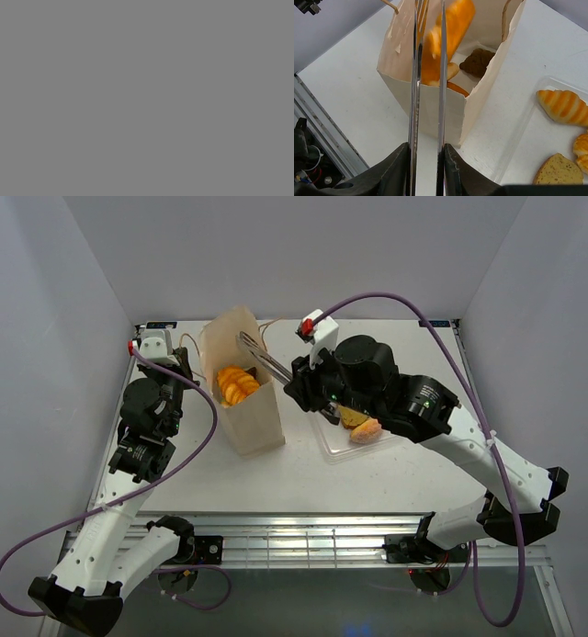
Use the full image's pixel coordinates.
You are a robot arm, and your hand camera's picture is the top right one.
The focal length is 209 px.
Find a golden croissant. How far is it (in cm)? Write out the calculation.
Position in the image: (567, 107)
Edge pixels: (566, 123), (570, 90)
Size in the image = sqrt((570 - 566)**2 + (123 - 90)**2) = 33 px
Physical size ~ 7.9 cm
Distance from the camera = focal length * physical size / size in the image = 209 * 7.9 / 33 = 50.0 cm
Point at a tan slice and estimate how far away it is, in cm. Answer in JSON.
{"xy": [556, 171], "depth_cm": 46.4}
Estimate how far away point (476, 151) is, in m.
0.521
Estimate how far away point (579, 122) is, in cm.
49.0
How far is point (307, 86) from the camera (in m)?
0.630
